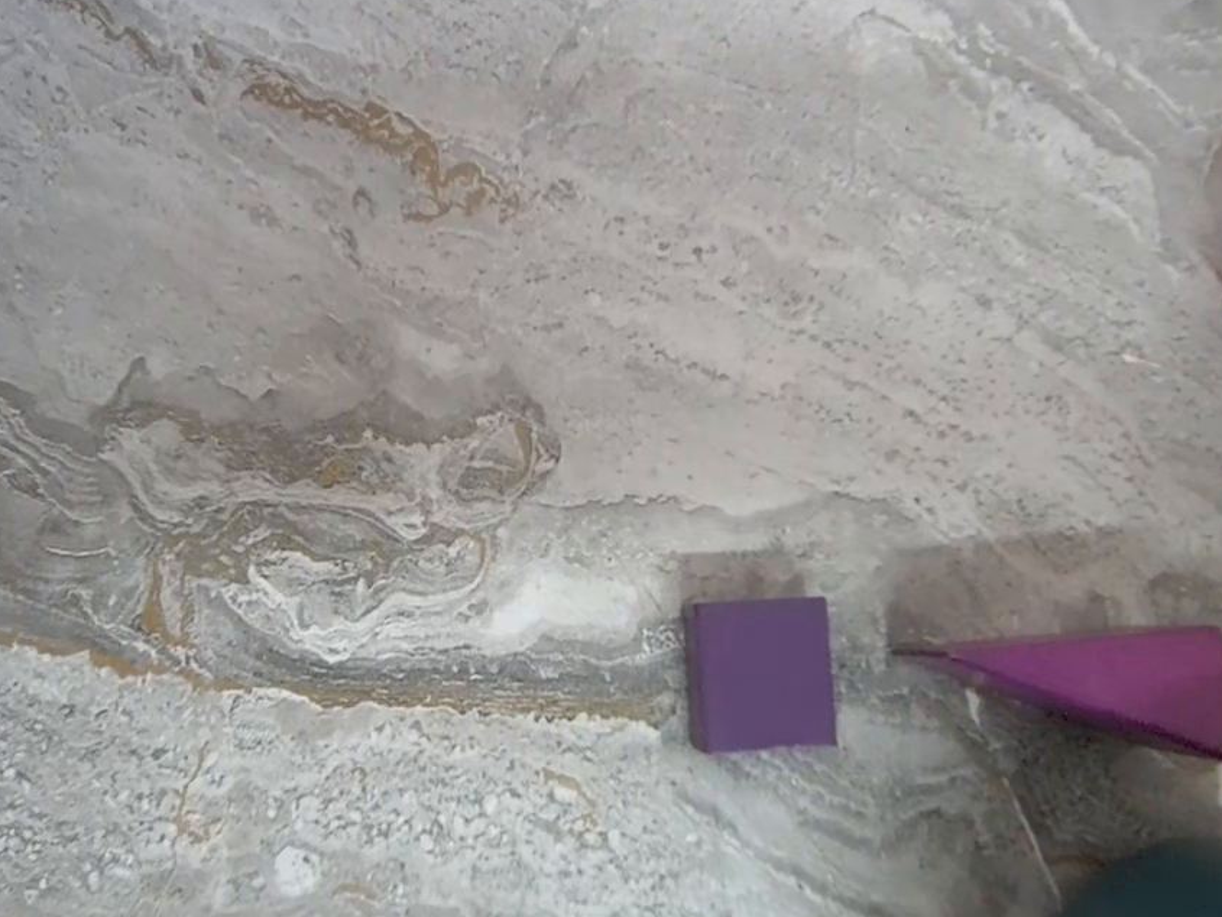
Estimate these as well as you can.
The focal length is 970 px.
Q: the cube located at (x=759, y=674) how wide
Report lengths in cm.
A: 3.1 centimetres
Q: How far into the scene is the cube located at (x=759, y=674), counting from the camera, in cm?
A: 20.6 centimetres
